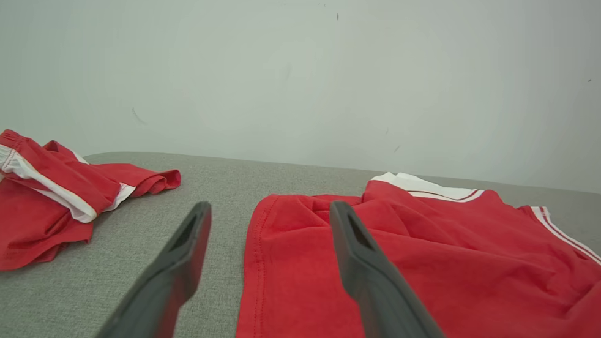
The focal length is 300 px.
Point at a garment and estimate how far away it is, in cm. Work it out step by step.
Pixel: (29, 202)
Edges: (1, 134), (67, 242)
Size in pixels = sqrt((67 - 1)**2 + (242 - 134)**2) = 127 px
Physical size ~ 10.5 cm
Distance = focal length * physical size / size in pixels = 300 * 10.5 / 127 = 24.8 cm
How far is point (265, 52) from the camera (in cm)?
56.1
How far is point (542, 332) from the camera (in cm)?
19.7
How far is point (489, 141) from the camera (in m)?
0.629
